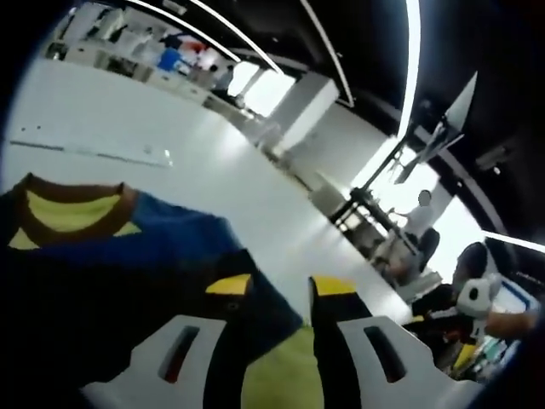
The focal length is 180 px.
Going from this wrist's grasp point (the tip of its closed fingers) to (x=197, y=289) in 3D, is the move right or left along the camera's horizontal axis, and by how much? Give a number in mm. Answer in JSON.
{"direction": "left", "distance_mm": 57}

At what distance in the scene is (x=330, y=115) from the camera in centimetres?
433.1

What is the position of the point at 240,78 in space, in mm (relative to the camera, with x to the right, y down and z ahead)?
(-1266, -3910, 4782)

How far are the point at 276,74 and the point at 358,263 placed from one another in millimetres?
5687

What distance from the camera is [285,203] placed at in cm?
41.0

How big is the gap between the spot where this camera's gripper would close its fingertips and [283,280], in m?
0.081

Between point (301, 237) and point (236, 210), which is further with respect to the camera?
point (301, 237)

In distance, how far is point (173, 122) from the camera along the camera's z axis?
345mm

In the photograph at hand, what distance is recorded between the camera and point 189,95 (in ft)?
5.314

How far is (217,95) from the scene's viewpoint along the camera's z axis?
207.1 centimetres

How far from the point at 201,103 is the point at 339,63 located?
266.2cm

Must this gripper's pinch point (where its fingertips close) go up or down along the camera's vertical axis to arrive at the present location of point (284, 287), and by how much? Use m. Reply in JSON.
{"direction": "down", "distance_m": 0.046}

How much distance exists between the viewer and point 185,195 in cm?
19.7

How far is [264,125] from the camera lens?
2.239 metres

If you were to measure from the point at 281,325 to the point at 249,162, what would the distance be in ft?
1.382

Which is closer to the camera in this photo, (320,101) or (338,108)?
(320,101)

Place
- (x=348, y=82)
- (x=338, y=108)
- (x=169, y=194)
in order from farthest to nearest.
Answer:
(x=338, y=108)
(x=348, y=82)
(x=169, y=194)

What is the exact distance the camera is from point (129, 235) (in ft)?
0.332

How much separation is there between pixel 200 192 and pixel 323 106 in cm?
454.1

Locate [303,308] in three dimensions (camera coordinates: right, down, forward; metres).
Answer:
(0.026, 0.118, 0.172)

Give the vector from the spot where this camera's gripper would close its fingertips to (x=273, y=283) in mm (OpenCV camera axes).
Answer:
(-4, 38, 56)

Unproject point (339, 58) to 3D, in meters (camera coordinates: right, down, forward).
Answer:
(1.124, -2.691, 2.512)

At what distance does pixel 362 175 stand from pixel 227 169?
4195mm

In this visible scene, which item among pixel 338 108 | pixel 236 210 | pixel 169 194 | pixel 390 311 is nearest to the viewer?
pixel 169 194

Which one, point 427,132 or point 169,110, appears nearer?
point 169,110

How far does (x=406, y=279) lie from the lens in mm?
1127

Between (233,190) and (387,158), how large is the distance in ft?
2.160
